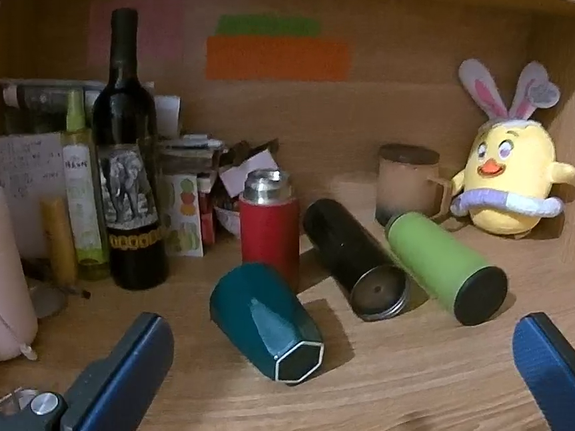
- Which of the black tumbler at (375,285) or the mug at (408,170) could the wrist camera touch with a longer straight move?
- the mug
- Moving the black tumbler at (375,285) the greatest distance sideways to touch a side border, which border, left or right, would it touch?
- left
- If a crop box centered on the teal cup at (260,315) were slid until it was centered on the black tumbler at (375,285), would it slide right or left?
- right
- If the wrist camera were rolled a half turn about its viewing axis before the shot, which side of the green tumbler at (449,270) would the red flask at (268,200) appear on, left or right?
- right
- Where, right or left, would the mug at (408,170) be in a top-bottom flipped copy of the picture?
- right
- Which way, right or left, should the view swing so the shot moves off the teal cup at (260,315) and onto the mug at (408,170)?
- right
